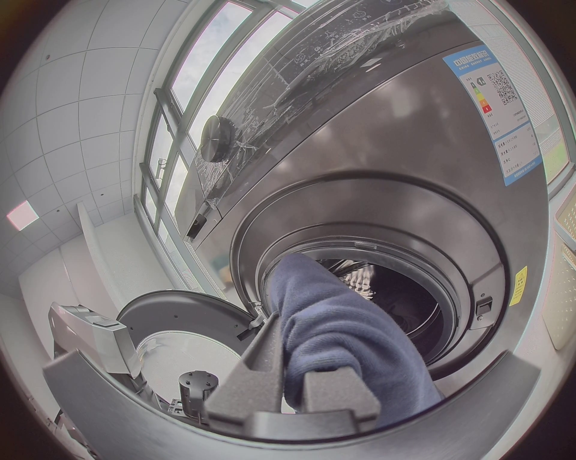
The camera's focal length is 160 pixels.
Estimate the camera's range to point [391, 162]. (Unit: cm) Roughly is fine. around 10cm
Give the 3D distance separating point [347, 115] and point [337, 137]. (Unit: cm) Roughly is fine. around 2cm
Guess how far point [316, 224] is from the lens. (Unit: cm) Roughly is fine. around 17cm
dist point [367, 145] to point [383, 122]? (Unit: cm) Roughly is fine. around 2cm
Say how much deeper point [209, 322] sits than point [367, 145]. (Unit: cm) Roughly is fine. around 16cm
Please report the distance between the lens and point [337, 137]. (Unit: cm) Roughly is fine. around 12cm
